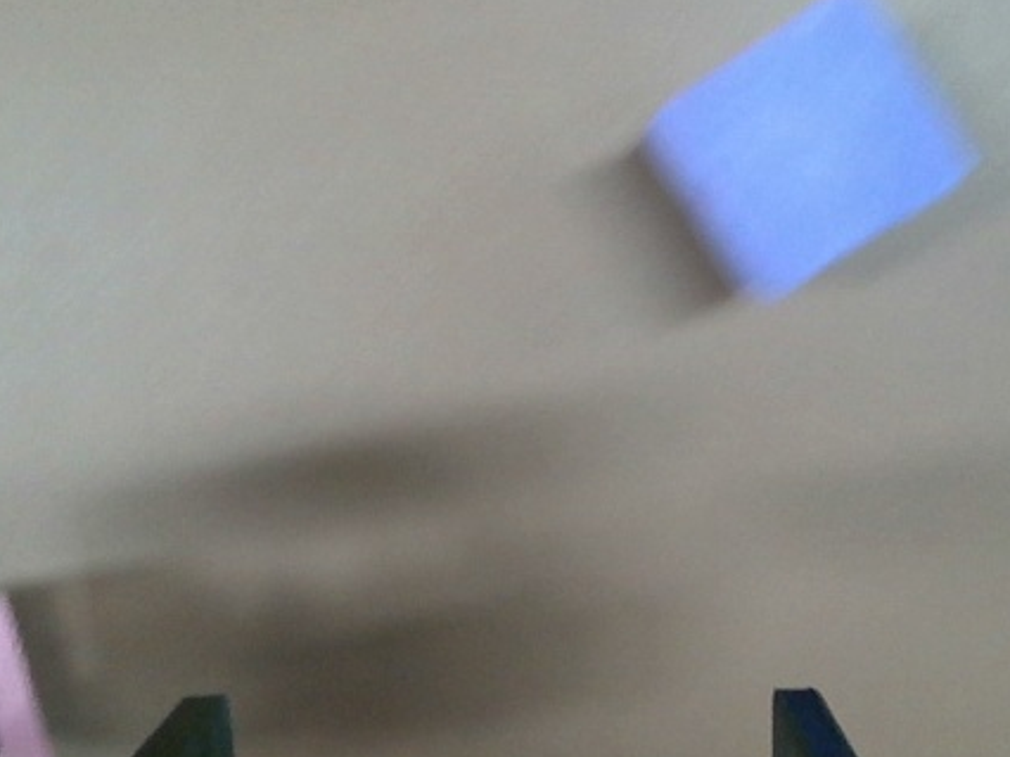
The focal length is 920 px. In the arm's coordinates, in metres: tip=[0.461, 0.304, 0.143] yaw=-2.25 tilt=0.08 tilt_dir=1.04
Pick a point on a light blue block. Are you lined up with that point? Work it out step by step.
Light blue block: pixel (816, 138)
Spot straight below the gripper: (563, 494)
Offset right in the image ≈ 0.069 m
Offset up in the image ≈ 0.107 m
Image right, in the arm's axes = (cos(yaw), sin(yaw)) = (cos(-2.25), sin(-2.25)) = (-0.628, -0.778)
Image up, in the arm's axes = (-sin(yaw), cos(yaw)) = (0.778, -0.628)
Move = offset right * image right + offset up * image up = 0.069 * (-0.628, -0.778) + 0.107 * (0.778, -0.628) = (0.040, -0.121) m
Target = tip + move = (0.461, 0.304) + (0.040, -0.121) = (0.501, 0.183) m
Distance to move = sqrt(0.040^2 + (-0.121)^2) = 0.127 m
Lined up (within 0.02 m)? 0.127 >= 0.02, so no
